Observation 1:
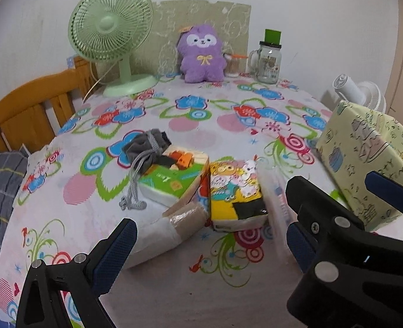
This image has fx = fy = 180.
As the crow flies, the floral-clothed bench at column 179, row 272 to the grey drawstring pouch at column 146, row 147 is 6 inches.
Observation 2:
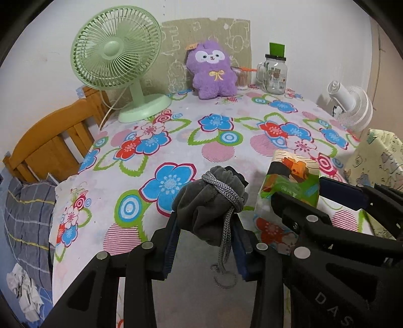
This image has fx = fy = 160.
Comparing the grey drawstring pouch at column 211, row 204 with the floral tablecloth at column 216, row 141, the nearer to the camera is the grey drawstring pouch.
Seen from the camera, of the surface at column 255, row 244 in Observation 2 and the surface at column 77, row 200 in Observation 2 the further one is the surface at column 77, row 200 in Observation 2.
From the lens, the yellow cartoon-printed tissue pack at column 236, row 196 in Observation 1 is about 7 inches away.
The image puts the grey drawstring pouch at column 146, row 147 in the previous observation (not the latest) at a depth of 9 inches.
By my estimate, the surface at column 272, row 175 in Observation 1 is 7 inches from the camera.
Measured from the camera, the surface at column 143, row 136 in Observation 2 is 12 inches away.
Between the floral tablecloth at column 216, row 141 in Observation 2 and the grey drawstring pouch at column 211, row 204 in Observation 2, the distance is 7 inches.
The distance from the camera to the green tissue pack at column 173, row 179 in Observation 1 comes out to 7 inches.
